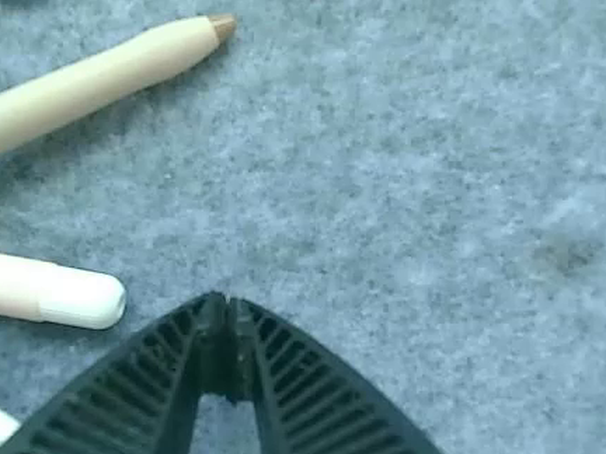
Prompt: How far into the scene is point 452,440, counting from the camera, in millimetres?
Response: About 136 millimetres.

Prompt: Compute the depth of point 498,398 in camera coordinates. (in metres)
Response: The depth is 0.137 metres.

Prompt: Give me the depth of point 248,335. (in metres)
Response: Approximately 0.114 metres.

